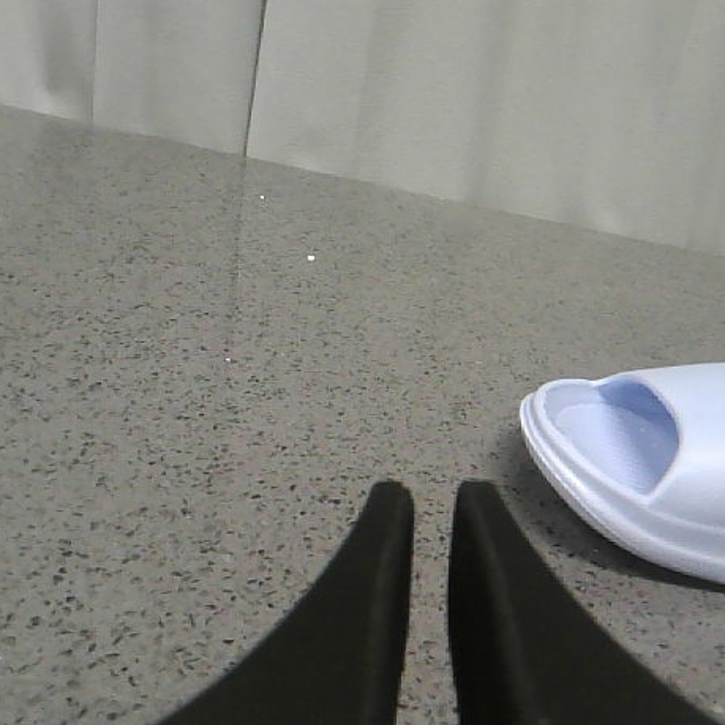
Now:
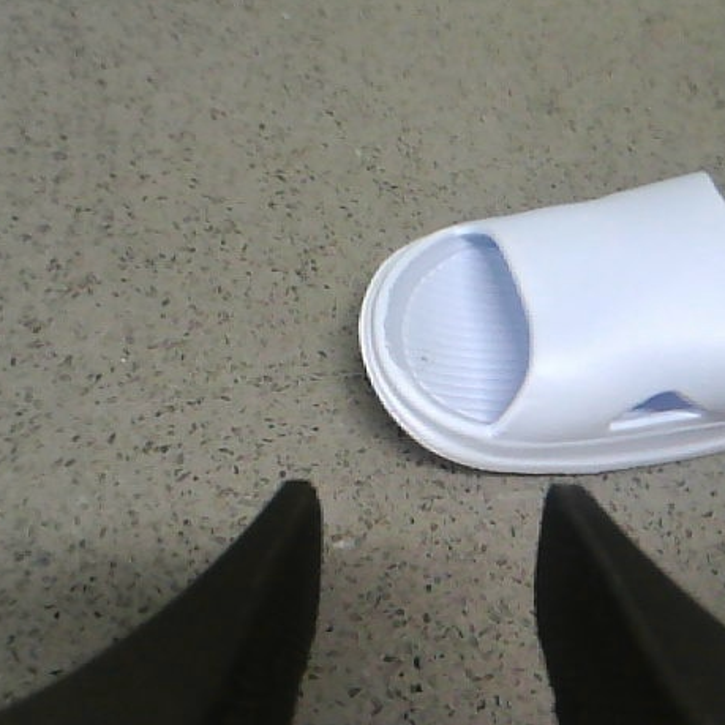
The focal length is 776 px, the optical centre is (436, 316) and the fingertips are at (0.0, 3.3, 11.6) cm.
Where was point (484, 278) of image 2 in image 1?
[622, 417]
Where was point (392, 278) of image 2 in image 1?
[547, 388]
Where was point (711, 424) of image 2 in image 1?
out of view
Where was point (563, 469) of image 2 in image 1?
[716, 573]
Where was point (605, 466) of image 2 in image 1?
out of view
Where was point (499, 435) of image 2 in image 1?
[656, 503]
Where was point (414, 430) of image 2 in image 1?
[575, 489]
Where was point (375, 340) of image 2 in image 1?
[536, 416]
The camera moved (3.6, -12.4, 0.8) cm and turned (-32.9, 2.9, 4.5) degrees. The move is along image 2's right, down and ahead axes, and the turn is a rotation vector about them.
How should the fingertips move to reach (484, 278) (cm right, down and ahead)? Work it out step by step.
Match in image 1: (622, 417)
Lens distortion: small
Without the rotation = (622, 417) rotated by (32.9, -2.9, -4.5) degrees = (586, -68)
Disparity in y = -68 - 278 = -346 px
Pixels from centre = -68 - 316 = -384 px
Depth = (focal length * move down - pixels from centre * move ahead) / disparity = (776 * (-12.4) - (-384) * 0.8) / (-346) = (-9622.4 - (-307.2)) / (-346) = -9315.2 / (-346) = 26.9 cm
Right of the camera = (x - centre x) * depth / focal length = (484 - 436) * 26.9 / 776 = 1.7 cm
Down from the camera = (y - centre y) * depth / focal length = (278 - 316) * 26.9 / 776 = -1.3 cm
From the fingertips = (right, down, depth) - fingertips = (1.7, -1.3, 26.9) - (0.0, 3.3, 11.6) = (1.7, -4.6, 15.3) cm
Between the fingers? no
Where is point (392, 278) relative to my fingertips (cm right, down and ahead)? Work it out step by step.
Match in image 1: (547, 388)
Lens distortion: small
Without the rotation = (547, 388) rotated by (32.9, -2.9, -4.5) degrees = (504, -97)
Disparity in y = -97 - 278 = -375 px
Pixels from centre = -97 - 316 = -413 px
Depth = (focal length * move down - pixels from centre * move ahead) / disparity = (776 * (-12.4) - (-413) * 0.8) / (-375) = (-9622.4 - (-330.4)) / (-375) = -9292 / (-375) = 24.8 cm
Right of the camera = (x - centre x) * depth / focal length = (392 - 436) * 24.8 / 776 = -1.4 cm
Down from the camera = (y - centre y) * depth / focal length = (278 - 316) * 24.8 / 776 = -1.2 cm
From the fingertips = (right, down, depth) - fingertips = (-1.4, -1.2, 24.8) - (0.0, 3.3, 11.6) = (-1.4, -4.5, 13.2) cm
Between the fingers? no
